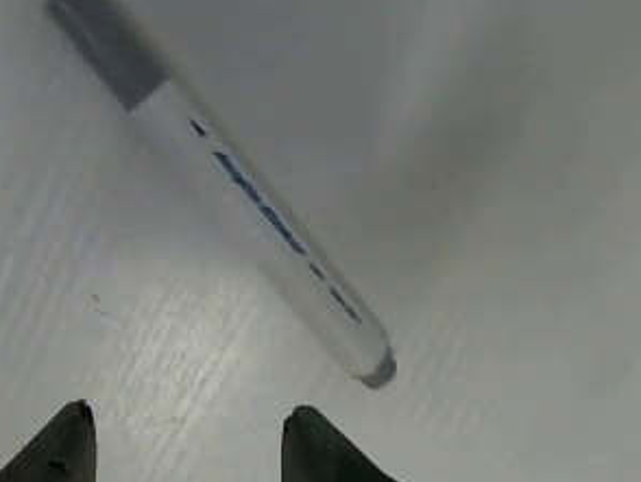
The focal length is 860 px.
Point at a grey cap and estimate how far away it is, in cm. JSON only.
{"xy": [83, 9], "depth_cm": 19.1}
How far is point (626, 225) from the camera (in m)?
0.205
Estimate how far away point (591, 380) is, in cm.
21.9
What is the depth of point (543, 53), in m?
0.193
